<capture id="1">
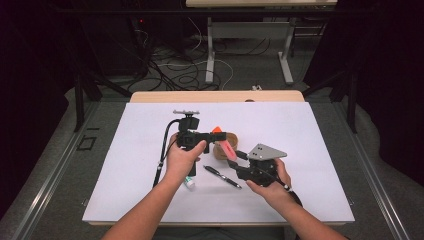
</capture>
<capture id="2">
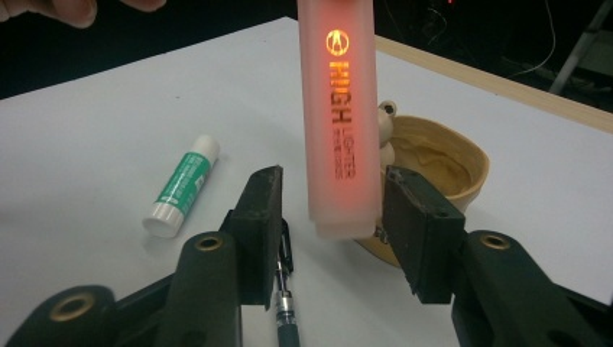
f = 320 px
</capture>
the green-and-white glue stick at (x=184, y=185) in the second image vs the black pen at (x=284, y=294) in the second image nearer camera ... black pen
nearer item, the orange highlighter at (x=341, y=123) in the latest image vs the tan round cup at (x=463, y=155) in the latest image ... orange highlighter
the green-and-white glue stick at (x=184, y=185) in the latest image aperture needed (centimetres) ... 2.5
